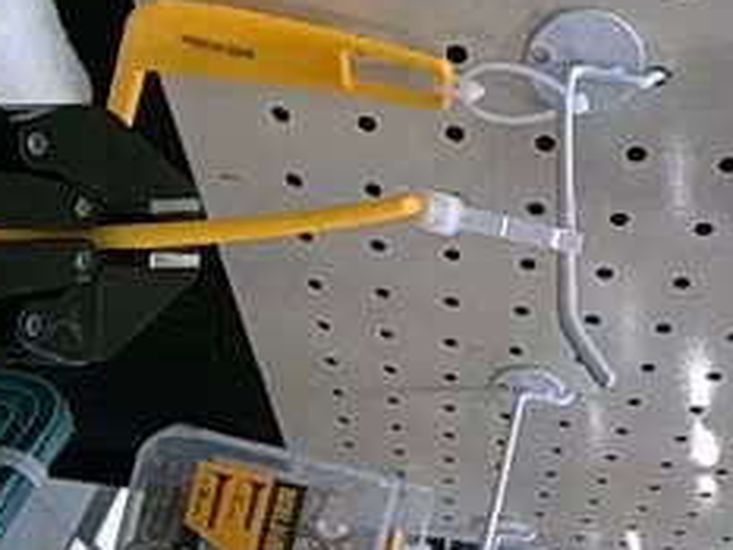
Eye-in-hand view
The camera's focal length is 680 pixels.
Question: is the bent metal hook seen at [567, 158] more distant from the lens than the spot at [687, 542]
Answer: nope

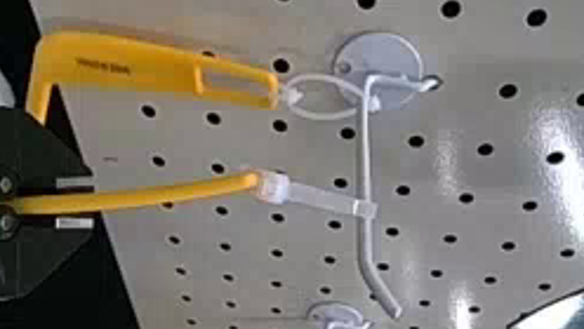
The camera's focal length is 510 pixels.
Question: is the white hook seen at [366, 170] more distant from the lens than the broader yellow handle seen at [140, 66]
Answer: nope

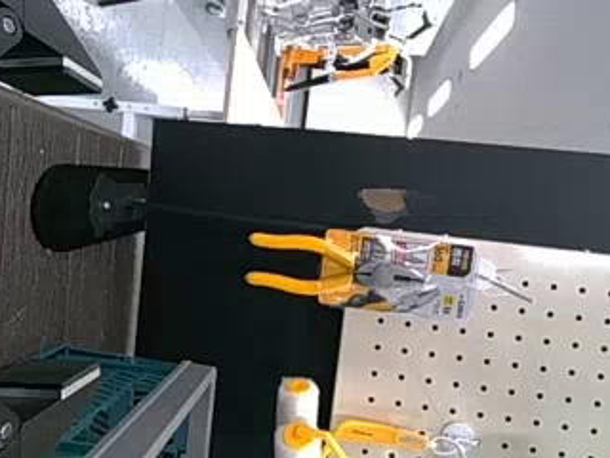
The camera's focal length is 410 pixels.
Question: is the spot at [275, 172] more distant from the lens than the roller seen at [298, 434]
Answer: yep

